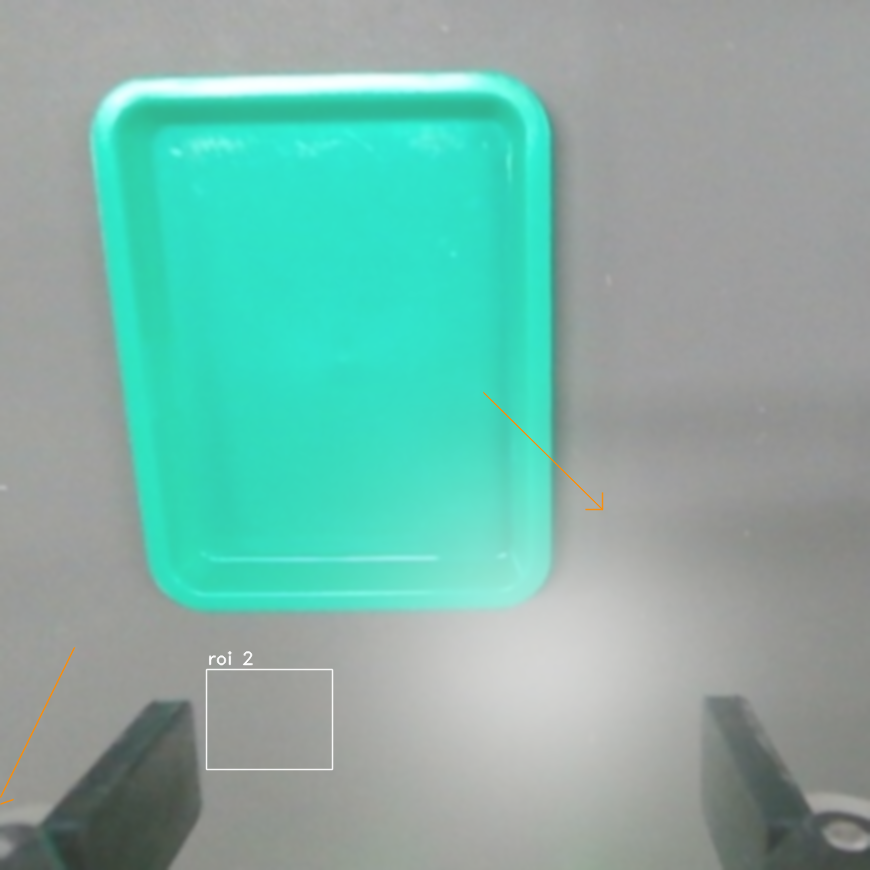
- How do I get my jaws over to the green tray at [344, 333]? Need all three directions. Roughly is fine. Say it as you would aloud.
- Left by nine centimetres / up by nine centimetres / forward by thirty-nine centimetres
